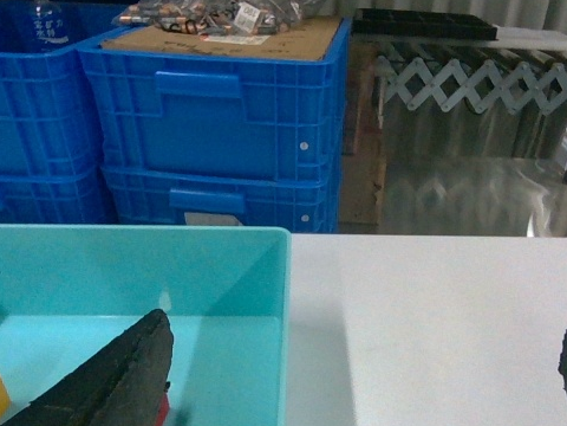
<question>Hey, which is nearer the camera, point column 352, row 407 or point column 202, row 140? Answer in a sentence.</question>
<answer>It looks like point column 352, row 407 is nearer.</answer>
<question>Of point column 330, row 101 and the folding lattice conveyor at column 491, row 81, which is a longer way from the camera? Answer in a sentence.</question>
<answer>The farther one is the folding lattice conveyor at column 491, row 81.</answer>
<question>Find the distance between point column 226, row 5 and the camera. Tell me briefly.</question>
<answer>0.776 metres from the camera.</answer>
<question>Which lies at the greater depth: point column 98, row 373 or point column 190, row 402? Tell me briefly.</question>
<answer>point column 190, row 402</answer>
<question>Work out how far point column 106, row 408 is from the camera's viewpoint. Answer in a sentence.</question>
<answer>It's roughly 0.075 metres from the lens.</answer>
